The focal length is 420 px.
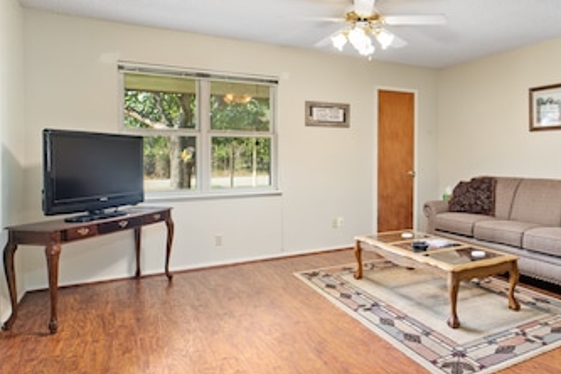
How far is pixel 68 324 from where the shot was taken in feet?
11.1

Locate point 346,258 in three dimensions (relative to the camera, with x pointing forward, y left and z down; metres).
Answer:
(4.77, -0.80, 0.80)

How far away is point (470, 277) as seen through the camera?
8.89 ft

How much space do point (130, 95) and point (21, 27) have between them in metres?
0.98

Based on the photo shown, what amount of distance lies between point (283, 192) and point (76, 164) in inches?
83.1

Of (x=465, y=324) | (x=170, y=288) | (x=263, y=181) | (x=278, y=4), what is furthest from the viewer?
(x=263, y=181)

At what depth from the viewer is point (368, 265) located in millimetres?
4335

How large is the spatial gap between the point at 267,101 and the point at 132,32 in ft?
4.91

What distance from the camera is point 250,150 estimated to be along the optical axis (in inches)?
191

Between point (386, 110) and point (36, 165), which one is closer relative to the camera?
point (36, 165)

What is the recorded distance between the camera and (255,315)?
3.27m

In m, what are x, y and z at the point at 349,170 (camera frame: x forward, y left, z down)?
(5.22, -0.92, -0.22)

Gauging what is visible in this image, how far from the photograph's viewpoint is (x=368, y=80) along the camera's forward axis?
16.9 ft

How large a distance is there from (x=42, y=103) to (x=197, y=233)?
1819mm

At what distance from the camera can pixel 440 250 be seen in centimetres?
317

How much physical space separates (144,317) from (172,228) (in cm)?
101

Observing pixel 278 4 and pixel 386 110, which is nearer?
pixel 278 4

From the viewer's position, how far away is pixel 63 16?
4089 mm

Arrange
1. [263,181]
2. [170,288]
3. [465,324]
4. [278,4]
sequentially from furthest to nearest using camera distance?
[263,181], [170,288], [278,4], [465,324]

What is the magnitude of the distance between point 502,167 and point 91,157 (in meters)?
4.28

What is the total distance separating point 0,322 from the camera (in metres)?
3.32

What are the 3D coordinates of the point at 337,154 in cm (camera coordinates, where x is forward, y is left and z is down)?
(515, -76, -43)
